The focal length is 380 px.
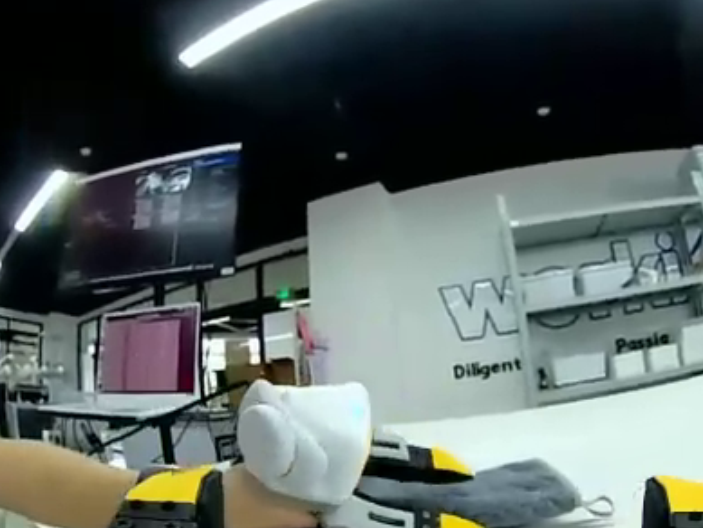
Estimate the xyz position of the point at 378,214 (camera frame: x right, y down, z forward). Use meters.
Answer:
(0.220, -0.416, 3.196)

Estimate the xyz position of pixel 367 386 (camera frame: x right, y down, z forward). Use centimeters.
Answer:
(10.9, 92.7, 282.9)

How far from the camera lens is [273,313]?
409.3 cm

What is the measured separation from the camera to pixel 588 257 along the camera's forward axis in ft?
8.32

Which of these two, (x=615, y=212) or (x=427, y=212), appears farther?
(x=427, y=212)

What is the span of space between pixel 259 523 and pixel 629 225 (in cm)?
300.1

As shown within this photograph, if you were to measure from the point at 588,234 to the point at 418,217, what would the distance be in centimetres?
138.5

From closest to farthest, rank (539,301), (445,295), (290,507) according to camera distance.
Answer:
(290,507)
(539,301)
(445,295)

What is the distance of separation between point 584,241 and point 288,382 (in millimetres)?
2703

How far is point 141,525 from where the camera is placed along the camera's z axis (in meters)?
0.07

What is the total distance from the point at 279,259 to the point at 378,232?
4.941 ft

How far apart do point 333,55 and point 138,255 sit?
192.5cm

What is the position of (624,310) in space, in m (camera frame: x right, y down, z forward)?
(2.018, 0.307, 2.325)

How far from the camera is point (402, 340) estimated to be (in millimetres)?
2923

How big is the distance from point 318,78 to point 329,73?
0.285 feet

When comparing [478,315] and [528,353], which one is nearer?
[528,353]

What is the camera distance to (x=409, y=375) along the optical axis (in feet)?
9.30

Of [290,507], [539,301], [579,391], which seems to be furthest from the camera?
[539,301]

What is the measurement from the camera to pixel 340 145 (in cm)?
299.9

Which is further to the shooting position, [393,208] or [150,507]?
[393,208]

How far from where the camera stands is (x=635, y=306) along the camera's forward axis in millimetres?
2293

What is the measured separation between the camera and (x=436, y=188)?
3.20 metres

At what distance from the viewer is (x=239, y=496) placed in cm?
20.5
